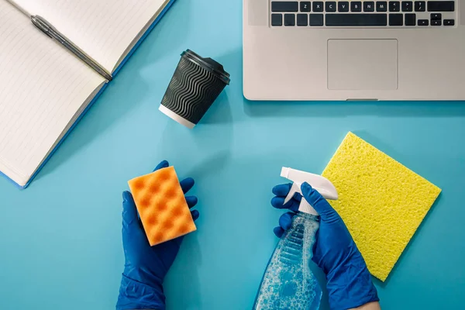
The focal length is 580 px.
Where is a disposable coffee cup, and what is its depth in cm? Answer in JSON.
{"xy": [193, 88], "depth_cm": 81.4}
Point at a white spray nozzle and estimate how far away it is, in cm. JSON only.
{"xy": [313, 182], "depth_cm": 82.3}
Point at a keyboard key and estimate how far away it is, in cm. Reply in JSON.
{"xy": [356, 19], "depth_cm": 84.5}
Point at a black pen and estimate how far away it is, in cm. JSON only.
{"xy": [68, 45], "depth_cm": 84.4}
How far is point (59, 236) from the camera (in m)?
0.884
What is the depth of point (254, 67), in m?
0.850
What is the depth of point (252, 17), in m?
0.847
